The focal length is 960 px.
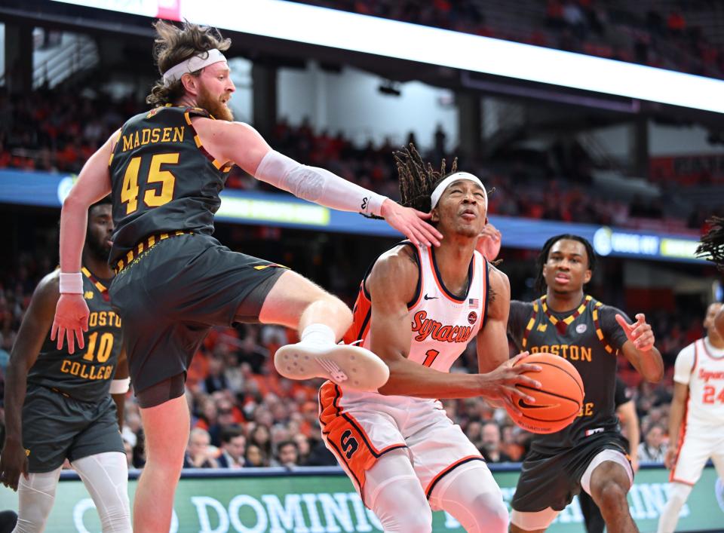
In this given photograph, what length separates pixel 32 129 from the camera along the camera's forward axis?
16.4 meters

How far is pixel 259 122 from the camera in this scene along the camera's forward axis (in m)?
23.3

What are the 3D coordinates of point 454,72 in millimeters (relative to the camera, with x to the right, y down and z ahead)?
(1825, -3829, 18984)

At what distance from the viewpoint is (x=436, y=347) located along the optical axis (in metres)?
5.02

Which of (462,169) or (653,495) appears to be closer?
(653,495)

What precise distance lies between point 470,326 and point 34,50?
60.4 feet

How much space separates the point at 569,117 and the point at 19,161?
2069cm

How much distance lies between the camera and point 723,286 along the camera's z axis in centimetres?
2972

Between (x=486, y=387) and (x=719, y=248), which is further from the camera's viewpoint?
(x=719, y=248)

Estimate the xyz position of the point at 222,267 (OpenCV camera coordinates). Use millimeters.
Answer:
(-562, 3, 3885)

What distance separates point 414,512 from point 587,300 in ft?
9.44

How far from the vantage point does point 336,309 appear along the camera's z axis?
12.3ft

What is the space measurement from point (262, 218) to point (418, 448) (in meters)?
12.3

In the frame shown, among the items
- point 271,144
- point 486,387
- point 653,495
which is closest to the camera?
point 486,387

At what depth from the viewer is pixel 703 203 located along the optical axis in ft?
96.4

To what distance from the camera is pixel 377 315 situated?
4.77 meters

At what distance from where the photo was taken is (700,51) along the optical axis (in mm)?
27484

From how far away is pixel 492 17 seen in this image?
24.7m

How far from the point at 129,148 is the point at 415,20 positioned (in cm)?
1501

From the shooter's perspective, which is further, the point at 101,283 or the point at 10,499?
the point at 10,499

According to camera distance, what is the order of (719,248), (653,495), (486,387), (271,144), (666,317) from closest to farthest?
(486,387) < (719,248) < (653,495) < (271,144) < (666,317)

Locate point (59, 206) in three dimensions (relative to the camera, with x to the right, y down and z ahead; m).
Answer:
(-4.86, -0.96, 15.44)

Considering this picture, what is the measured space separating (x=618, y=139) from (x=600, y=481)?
27516 mm
